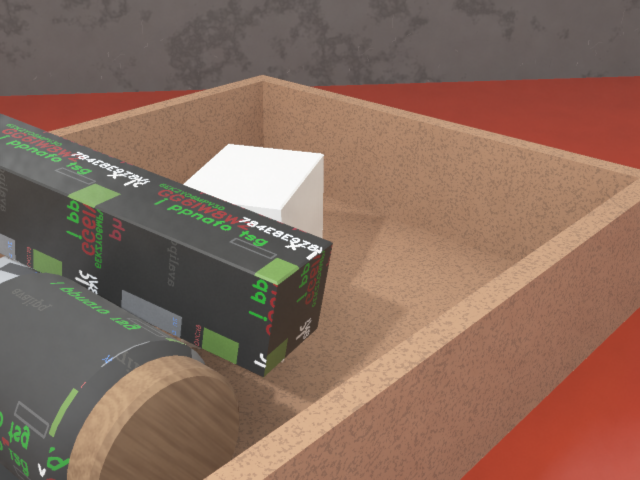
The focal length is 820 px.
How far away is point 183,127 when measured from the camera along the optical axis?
1.794 feet

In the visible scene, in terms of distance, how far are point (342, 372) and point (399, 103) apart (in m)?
0.46

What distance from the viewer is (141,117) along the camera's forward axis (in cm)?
51.8

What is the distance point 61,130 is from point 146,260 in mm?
197

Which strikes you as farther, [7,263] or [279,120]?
[279,120]

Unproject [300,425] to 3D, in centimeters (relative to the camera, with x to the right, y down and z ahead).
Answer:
(-0.6, 5.5, 24.5)

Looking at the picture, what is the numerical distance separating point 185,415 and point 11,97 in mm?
623

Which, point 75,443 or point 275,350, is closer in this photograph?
point 75,443

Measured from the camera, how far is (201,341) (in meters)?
0.33

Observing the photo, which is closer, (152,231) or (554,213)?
(152,231)

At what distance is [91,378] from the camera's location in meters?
0.27

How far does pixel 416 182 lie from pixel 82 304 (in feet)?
0.91

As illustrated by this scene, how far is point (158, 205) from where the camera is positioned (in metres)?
0.34

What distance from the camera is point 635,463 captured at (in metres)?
0.34

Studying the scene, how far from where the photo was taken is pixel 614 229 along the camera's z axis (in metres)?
0.39

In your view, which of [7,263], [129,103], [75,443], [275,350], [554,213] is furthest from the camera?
[129,103]

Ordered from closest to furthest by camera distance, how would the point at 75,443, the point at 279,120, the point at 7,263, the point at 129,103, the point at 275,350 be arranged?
the point at 75,443 < the point at 275,350 < the point at 7,263 < the point at 279,120 < the point at 129,103

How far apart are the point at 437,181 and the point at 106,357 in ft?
0.96

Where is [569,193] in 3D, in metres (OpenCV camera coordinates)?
(0.139, -0.026, 0.458)

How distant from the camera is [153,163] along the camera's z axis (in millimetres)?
536

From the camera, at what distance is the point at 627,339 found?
0.43 meters

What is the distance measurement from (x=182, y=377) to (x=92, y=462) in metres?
0.04

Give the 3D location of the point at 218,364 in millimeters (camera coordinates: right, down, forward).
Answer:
(-49, 60, 397)
